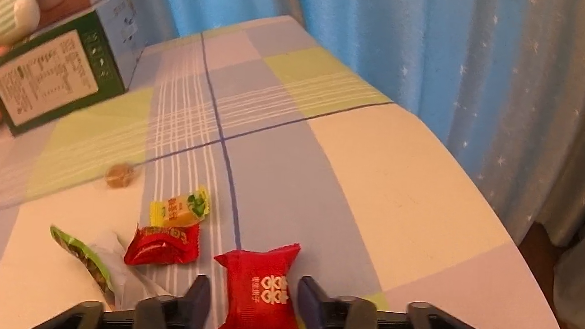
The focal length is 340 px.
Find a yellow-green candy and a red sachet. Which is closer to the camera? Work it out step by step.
Yellow-green candy: at (179, 209), depth ≈ 23.1 cm
Red sachet: at (163, 245), depth ≈ 20.5 cm
Compare the depths: 20.5 < 23.1
Answer: red sachet
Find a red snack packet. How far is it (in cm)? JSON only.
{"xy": [256, 310], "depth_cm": 15.9}
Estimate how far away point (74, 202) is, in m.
0.28
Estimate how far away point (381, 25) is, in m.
0.61
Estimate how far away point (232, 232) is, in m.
0.22
